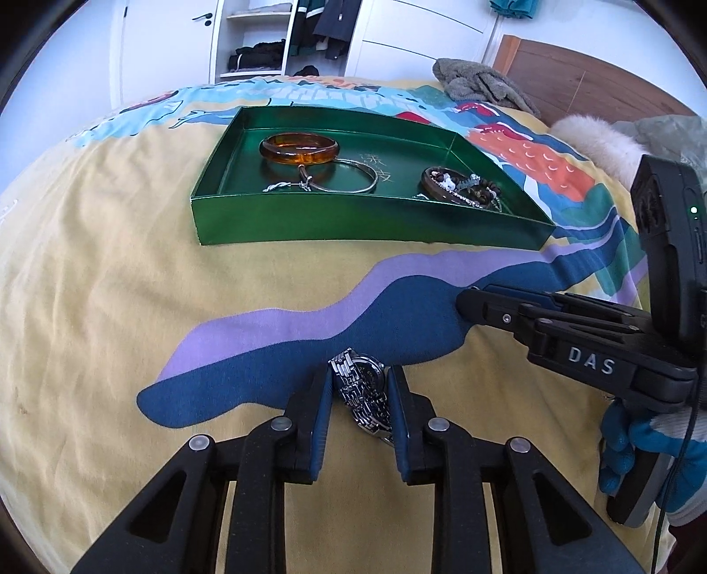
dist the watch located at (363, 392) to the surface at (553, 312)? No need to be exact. Roughly 4 in.
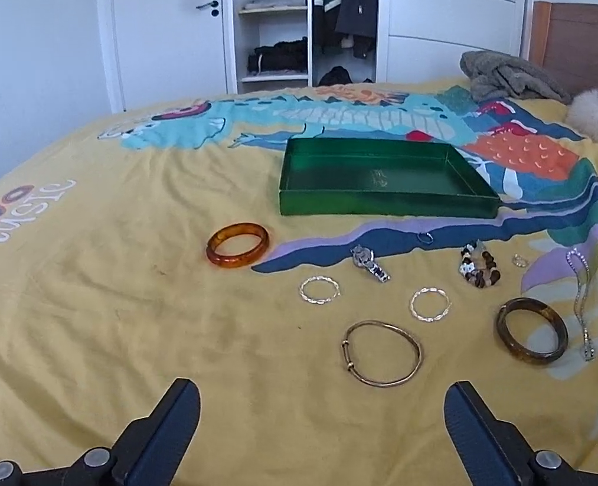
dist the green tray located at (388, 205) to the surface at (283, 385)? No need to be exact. Roughly 11 in.
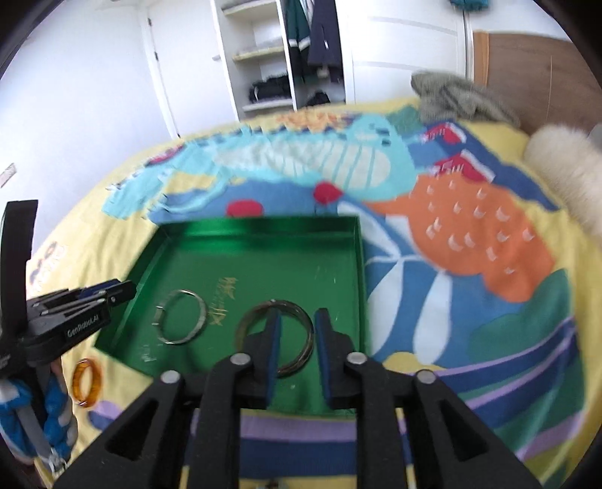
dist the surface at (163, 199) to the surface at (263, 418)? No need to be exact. Roughly 18 in.
